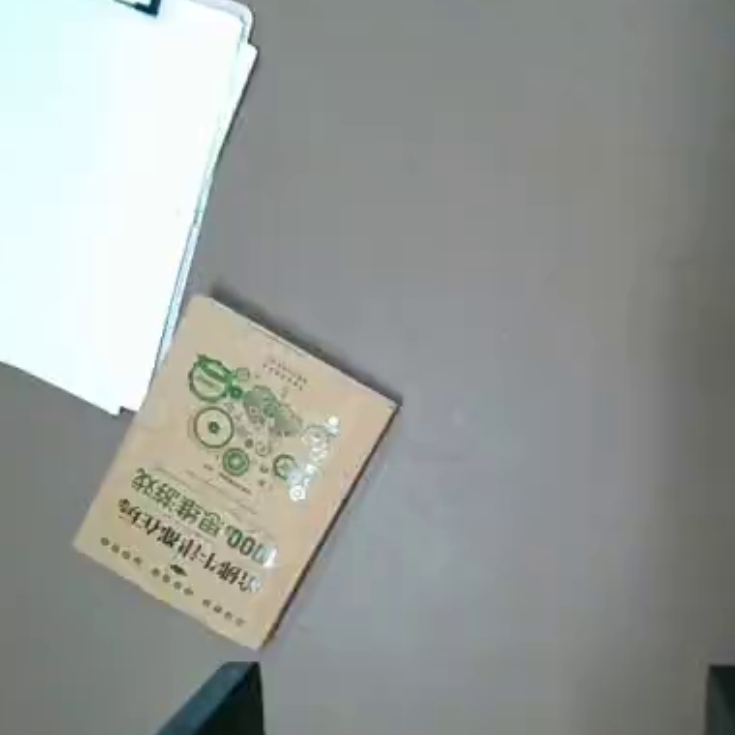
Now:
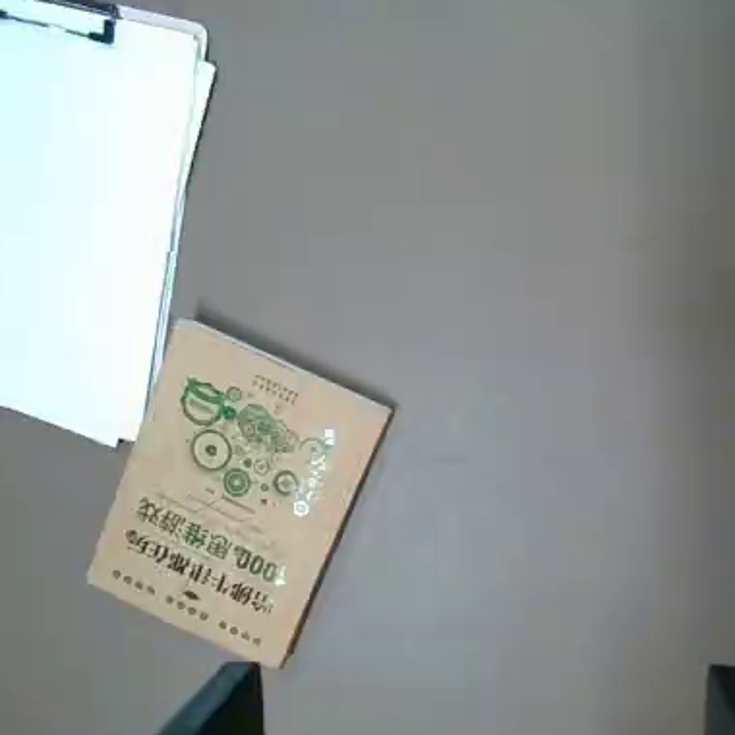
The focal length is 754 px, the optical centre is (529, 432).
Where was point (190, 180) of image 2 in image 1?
[220, 161]
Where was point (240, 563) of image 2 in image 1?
[231, 542]
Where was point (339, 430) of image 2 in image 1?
[343, 419]
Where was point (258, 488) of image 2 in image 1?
[257, 469]
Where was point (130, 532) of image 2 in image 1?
[123, 502]
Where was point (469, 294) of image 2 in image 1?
[484, 299]
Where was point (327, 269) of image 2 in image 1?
[347, 260]
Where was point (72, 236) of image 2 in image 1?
[96, 202]
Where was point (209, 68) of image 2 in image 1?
[251, 52]
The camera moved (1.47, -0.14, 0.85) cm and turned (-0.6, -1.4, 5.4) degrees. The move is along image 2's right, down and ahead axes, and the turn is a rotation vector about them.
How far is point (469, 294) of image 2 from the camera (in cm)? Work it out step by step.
In image 1: (484, 299)
Lens distortion: small
With the camera's turn undone = (484, 299) rotated by (0.6, 1.4, -5.4) degrees = (490, 295)
Disparity in x = 490 - 469 = 21 px
Pixels from centre = 490 - 529 = -39 px
Depth = (focal length * move right - pixels from centre * move ahead) / disparity = (754 * 1.47 - (-39) * 0.85) / 21 = (1108.38 - (-33.15)) / 21 = 1141.53 / 21 = 54.4 cm
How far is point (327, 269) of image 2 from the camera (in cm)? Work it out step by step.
In image 1: (347, 260)
Lens distortion: small
With the camera's turn undone = (347, 260) rotated by (0.6, 1.4, -5.4) degrees = (350, 270)
Disparity in x = 350 - 327 = 23 px
Pixels from centre = 350 - 529 = -179 px
Depth = (focal length * move right - pixels from centre * move ahead) / disparity = (754 * 1.47 - (-179) * 0.85) / 23 = (1108.38 - (-152.15)) / 23 = 1260.53 / 23 = 54.8 cm
